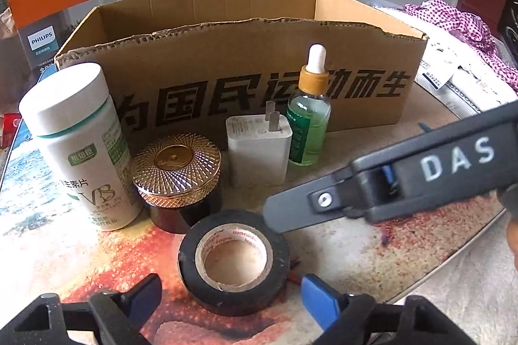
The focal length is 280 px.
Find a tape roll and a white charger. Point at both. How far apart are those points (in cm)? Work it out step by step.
Tape roll: pixel (234, 262), depth ≈ 17.5 cm
White charger: pixel (259, 138), depth ≈ 17.9 cm
Difference in the image plane ≈ 8.0 cm
Depth difference = 17.9 − 17.5 = 0.4 cm
Distance = √(difference in the image plane² + depth difference²) = √(8.0² + 0.4²) = 8.0 cm
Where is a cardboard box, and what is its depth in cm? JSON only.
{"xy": [181, 63], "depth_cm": 16.5}
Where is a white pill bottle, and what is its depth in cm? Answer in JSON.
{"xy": [67, 111], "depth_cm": 11.7}
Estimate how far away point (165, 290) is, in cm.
16.9
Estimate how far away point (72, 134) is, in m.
0.127
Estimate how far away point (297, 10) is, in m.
0.333
